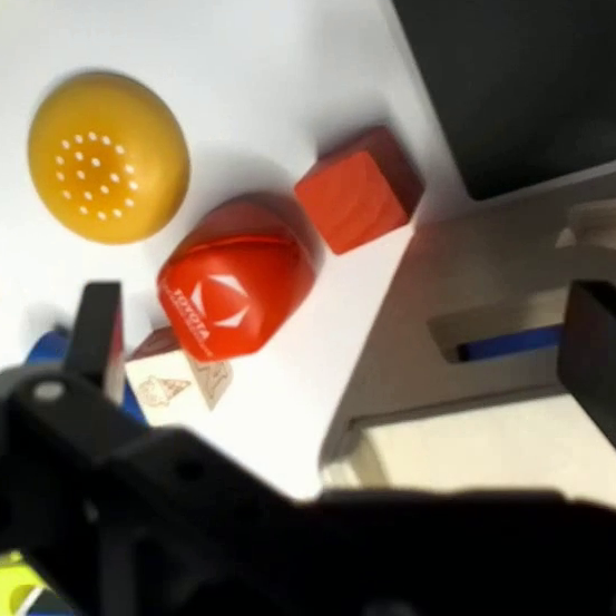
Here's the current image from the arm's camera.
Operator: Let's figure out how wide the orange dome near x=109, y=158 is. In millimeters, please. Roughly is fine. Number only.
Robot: 68
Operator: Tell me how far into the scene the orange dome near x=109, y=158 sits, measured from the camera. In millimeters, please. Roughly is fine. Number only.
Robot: 302
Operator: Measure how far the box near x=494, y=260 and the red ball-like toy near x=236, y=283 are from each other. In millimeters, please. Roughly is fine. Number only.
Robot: 82
